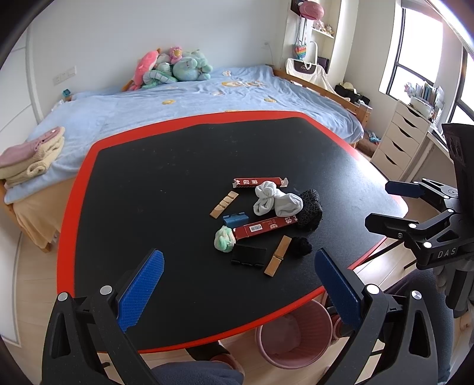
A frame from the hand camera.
the green wad width (real): 3 cm
more distant: the pink bin or the black patterned sock at (310, 208): the pink bin
camera proximity the blue-covered bed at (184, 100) vs the white sock at (277, 199): the white sock
